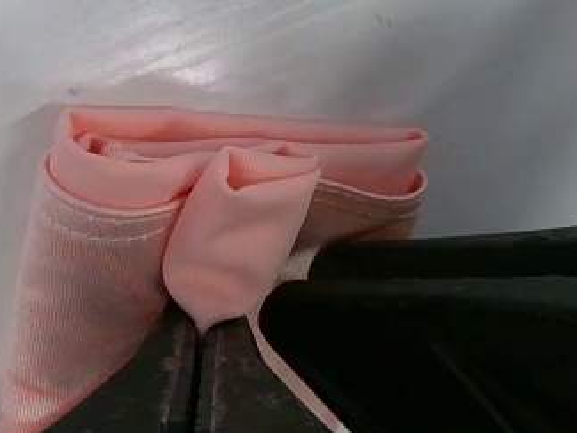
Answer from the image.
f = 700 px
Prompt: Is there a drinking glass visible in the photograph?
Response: No, there is not.

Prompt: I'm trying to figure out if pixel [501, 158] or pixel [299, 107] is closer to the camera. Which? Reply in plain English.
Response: Pixel [299, 107] is in front.

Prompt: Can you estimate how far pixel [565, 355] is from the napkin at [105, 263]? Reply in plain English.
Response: Close to 7.4 cm.

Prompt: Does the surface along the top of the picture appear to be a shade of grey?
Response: Yes, it does.

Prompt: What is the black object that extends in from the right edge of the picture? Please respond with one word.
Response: Gripper

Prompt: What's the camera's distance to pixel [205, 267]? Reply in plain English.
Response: I'd estimate 12.1 cm.

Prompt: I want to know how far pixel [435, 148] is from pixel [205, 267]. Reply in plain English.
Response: About 6.8 cm apart.

